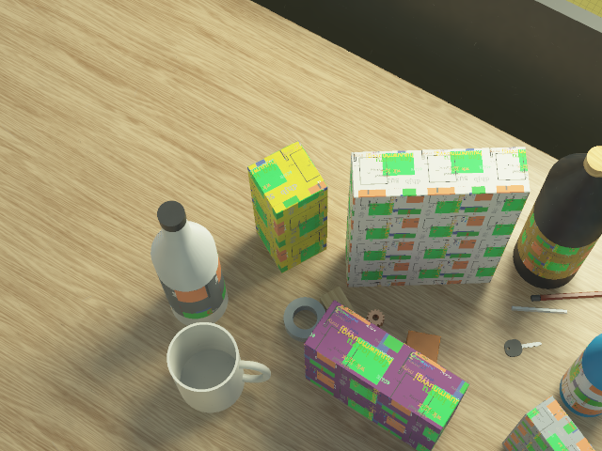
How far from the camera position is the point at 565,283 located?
4.790 ft

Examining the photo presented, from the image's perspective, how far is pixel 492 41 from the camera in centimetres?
153.7

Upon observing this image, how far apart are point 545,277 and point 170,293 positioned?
47.9 centimetres

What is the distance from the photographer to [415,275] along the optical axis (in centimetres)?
143.5

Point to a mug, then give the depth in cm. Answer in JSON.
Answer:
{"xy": [209, 366], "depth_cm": 142.9}

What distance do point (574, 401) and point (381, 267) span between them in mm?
289

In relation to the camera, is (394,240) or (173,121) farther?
(173,121)

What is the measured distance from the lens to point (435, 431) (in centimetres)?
125.3

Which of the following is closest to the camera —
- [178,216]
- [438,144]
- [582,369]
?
[178,216]

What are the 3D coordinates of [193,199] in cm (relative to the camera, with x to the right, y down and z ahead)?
(-14.7, -3.5, 152.1)

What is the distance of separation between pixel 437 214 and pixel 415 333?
0.22 m

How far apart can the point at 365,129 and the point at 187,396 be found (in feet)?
1.51

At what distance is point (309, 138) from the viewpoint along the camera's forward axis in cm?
155.3

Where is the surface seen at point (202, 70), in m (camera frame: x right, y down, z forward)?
(-0.141, -0.222, 1.595)

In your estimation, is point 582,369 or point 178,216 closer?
point 178,216

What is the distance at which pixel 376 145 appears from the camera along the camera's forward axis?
154.7 cm

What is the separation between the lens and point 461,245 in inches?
52.61

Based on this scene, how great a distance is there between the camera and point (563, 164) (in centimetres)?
125.3
